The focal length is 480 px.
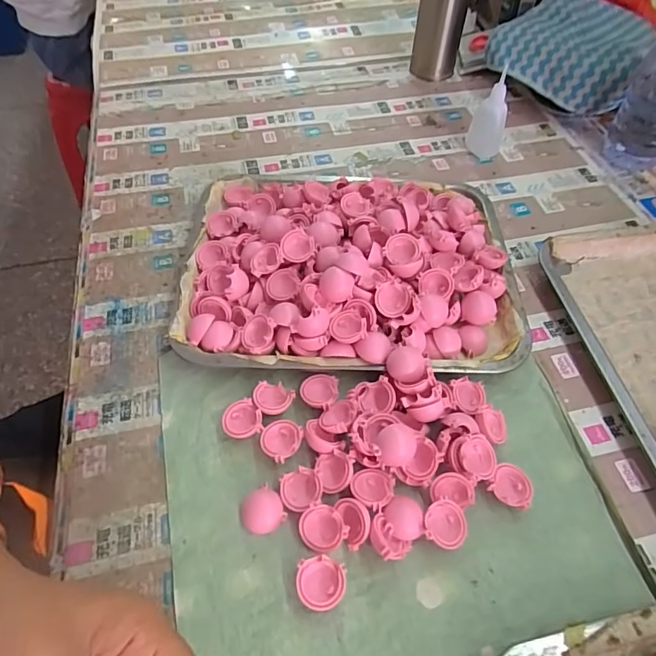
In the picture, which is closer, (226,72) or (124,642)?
(124,642)

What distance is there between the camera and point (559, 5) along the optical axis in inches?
24.69

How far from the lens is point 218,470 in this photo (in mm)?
351

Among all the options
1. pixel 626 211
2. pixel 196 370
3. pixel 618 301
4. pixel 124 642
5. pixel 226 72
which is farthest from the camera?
pixel 226 72

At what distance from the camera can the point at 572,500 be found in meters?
0.34

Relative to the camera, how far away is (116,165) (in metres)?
0.56

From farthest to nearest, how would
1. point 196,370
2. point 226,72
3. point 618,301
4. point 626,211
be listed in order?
1. point 226,72
2. point 626,211
3. point 618,301
4. point 196,370

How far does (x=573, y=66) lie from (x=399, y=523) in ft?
1.85

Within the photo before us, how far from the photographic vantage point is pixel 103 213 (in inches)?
20.13

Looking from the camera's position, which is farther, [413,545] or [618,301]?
[618,301]

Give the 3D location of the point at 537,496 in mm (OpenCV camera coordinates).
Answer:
(149, 120, 345)

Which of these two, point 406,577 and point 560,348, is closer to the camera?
point 406,577

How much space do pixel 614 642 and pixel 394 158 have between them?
501mm

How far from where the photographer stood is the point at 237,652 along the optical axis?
0.29m

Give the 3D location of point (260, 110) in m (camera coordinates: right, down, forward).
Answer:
(-0.090, -0.289, 0.637)

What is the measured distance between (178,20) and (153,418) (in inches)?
28.70

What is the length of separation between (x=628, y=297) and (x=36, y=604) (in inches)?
19.83

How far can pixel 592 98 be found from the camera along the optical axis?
57.8 centimetres

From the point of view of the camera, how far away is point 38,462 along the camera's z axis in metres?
0.41

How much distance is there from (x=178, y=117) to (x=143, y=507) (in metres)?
0.50

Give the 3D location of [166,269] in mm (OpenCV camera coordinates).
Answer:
(-156, -57, 463)

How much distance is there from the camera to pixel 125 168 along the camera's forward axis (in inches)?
22.00

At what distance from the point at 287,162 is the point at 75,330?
0.31 m
